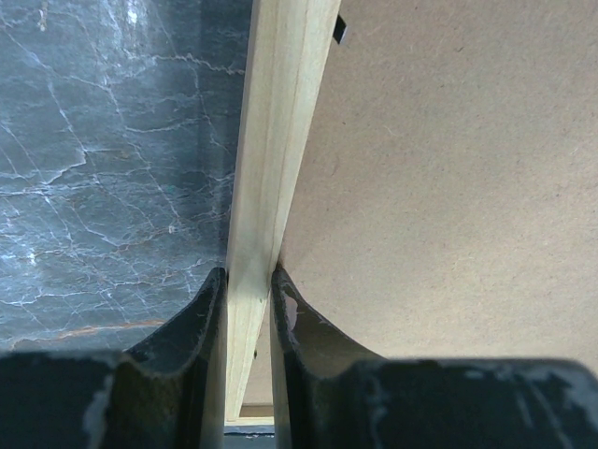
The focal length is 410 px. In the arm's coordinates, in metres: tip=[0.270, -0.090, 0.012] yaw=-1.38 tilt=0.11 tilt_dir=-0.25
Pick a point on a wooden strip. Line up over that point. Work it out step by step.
Wooden strip: pixel (291, 23)
Going straight down, the gripper lands at: (249, 276)
Error right in the picture ~ 0.010 m
Error up in the picture ~ 0.089 m
Picture right, in the arm's axes = (cos(yaw), sin(yaw)) = (cos(-1.38), sin(-1.38)) = (0.190, -0.982)
Picture up, in the arm's axes = (-sin(yaw), cos(yaw)) = (0.982, 0.190)
Move = error right * picture right + error up * picture up = 0.010 * (0.190, -0.982) + 0.089 * (0.982, 0.190) = (0.089, 0.007) m
New position = tip + move = (0.270, -0.090) + (0.089, 0.007) = (0.359, -0.083) m
Distance to move = sqrt(0.089**2 + 0.007**2) = 0.089 m
Already lined up (within 0.02 m)? 0.089 >= 0.02, so no
